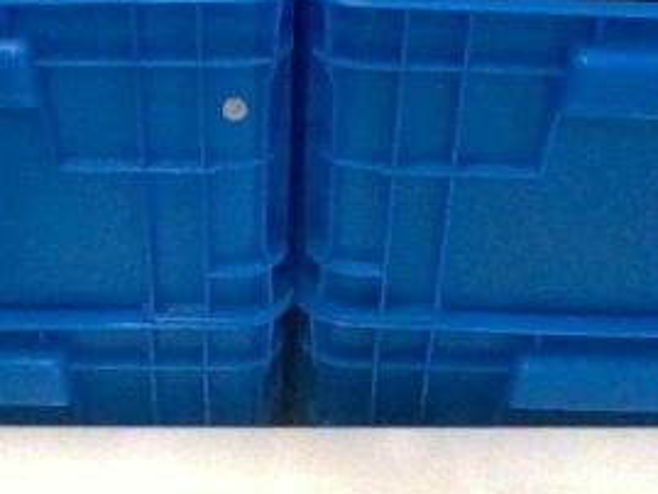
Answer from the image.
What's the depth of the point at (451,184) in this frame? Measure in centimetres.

43.6 centimetres

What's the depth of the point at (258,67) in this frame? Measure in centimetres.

40.4 centimetres

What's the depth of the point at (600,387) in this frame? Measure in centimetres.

48.5 centimetres

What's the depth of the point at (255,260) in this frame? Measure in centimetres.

45.6 centimetres

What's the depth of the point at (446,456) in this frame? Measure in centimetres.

46.7 centimetres

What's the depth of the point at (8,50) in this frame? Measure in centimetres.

37.9 centimetres

